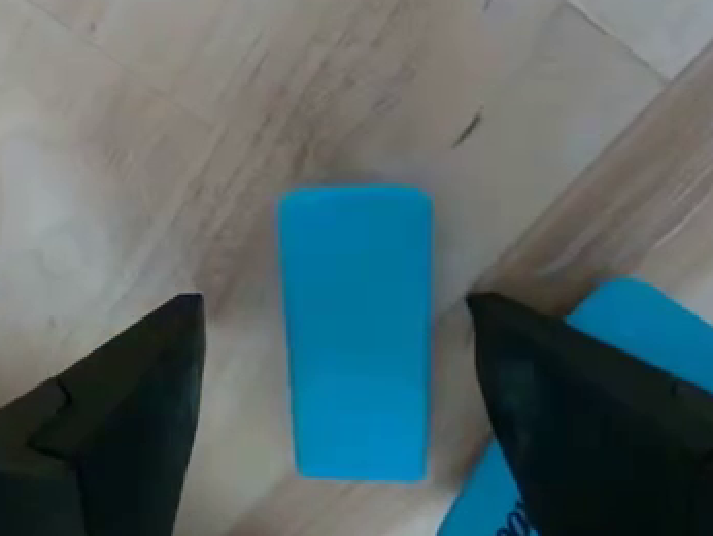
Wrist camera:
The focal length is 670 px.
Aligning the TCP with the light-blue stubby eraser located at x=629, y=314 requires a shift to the right.
